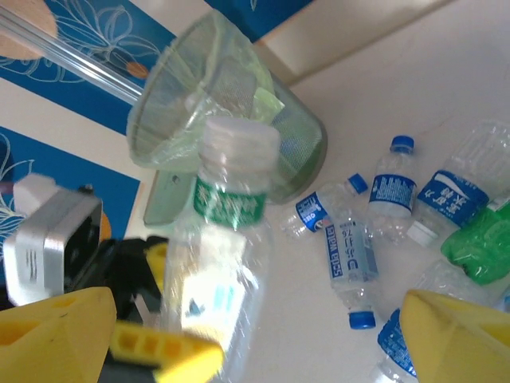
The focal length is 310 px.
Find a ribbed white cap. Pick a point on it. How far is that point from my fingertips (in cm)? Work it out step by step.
Where the fingertips would meet: at (257, 303), depth ≈ 9.4 cm
Ribbed white cap: at (233, 140), depth ≈ 15.0 cm
Ahead = object depth - fingertip depth = 15.0 - 9.4 = 5.6 cm
Right of the fingertips ≈ -1.1 cm
Down from the fingertips ≈ -5.8 cm
Straight-line distance = √(ahead² + right² + down²) = √(5.6² + (-1.1)² + (-5.8)²) = 8.1 cm
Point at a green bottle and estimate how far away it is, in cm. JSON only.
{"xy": [479, 247], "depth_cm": 32.0}
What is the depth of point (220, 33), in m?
0.399
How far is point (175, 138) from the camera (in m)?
0.412
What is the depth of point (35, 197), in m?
0.162
